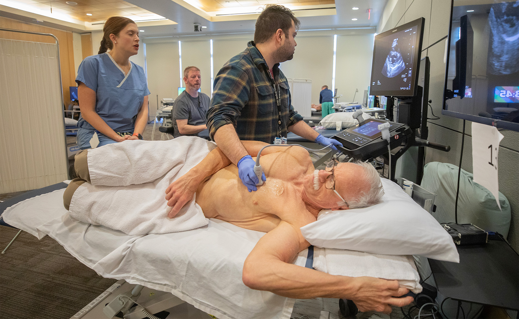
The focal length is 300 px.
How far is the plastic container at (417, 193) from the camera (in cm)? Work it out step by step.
Edges: (395, 177), (436, 207)
Actual size ~ 23.7 cm
Size in the image = sqrt((436 - 395)**2 + (207 - 177)**2) = 51 px
Depth = focal length * actual size / size in the image = 300 * 23.7 / 51 = 139.4 cm
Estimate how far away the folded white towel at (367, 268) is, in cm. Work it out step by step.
Edges: (313, 253), (419, 276)
Actual size ~ 35.8 cm
Size in the image = sqrt((419 - 313)**2 + (276 - 253)**2) = 108 px
Depth = focal length * actual size / size in the image = 300 * 35.8 / 108 = 99.4 cm
